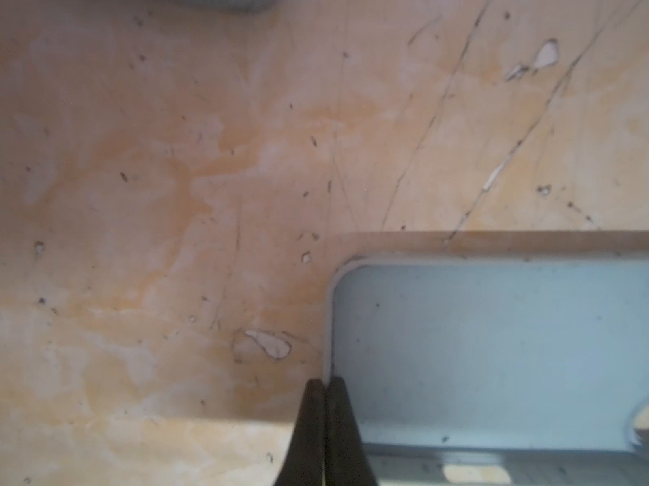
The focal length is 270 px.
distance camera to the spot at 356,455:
6.3 cm
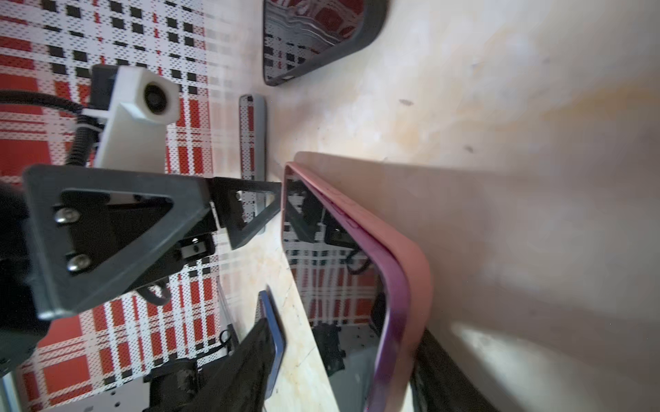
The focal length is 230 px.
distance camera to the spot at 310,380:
20.1 cm
